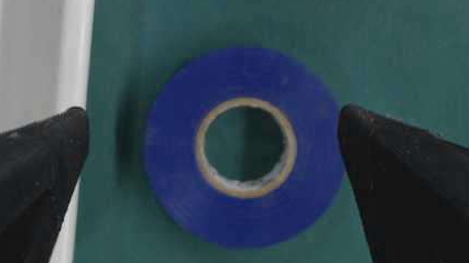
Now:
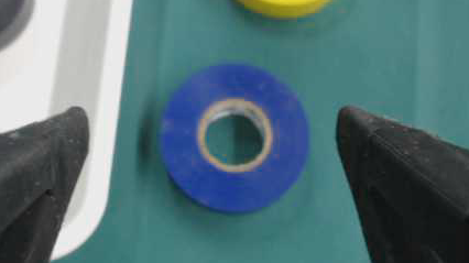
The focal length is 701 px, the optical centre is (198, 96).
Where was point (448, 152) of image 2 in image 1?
on the gripper
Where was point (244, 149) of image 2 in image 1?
[258, 152]
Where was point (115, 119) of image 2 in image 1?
hidden
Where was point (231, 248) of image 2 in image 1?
out of view
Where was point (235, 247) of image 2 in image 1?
out of view
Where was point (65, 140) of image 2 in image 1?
on the gripper
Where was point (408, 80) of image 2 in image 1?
out of view
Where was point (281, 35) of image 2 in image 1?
out of view
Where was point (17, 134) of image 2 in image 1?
on the gripper
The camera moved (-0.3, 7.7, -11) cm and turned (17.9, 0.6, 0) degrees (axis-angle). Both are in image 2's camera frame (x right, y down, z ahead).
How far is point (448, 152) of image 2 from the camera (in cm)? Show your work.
Match in image 1: it moves with the camera, so can't triangulate
Estimated depth: about 12.1 cm
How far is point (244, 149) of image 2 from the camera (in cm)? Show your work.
Match in image 1: (258, 152)
Lens distortion: small
Without the rotation = (258, 152) rotated by (-17.9, -0.6, 0) degrees = (255, 386)
Parallax in y = 386 - 149 = 237 px
Pixels from centre = 386 - 96 = 290 px
Depth = (focal length * move down - pixels from centre * move ahead) / parallax = (701 * 7.7 - 290 * (-11)) / 237 = (5397.7 - (-3190)) / 237 = 8587.7 / 237 = 36.2 cm
